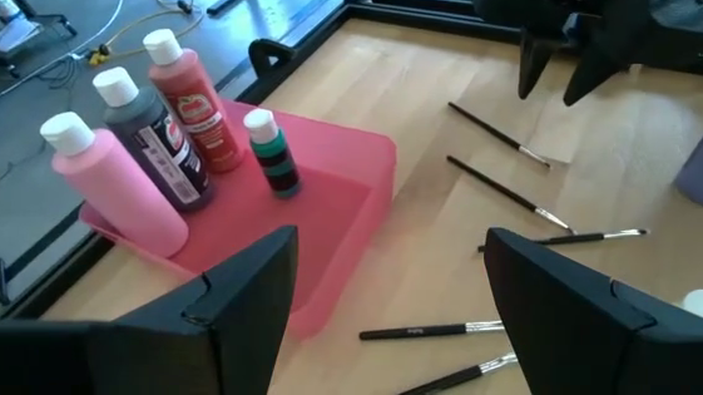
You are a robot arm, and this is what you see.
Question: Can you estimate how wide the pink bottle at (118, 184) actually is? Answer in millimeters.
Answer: 50 mm.

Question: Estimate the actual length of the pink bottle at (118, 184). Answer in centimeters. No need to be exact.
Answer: 16 cm.

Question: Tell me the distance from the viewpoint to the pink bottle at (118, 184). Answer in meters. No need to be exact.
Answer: 0.33 m.

